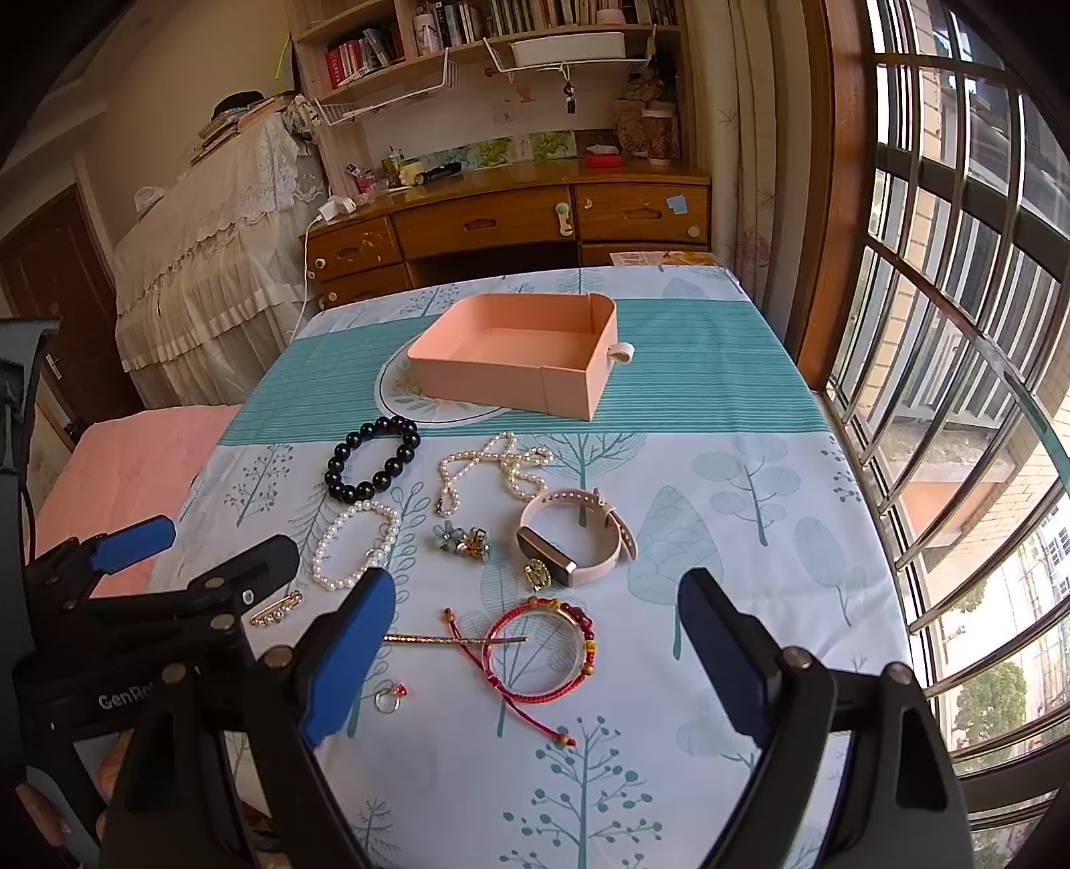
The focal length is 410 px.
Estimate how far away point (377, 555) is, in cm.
26.1
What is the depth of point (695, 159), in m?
0.85
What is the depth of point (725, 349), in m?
0.37
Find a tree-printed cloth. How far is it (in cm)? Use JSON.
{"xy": [443, 783], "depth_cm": 16.4}
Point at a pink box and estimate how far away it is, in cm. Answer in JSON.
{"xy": [525, 351], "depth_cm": 40.7}
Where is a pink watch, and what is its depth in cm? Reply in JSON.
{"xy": [548, 565], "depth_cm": 23.2}
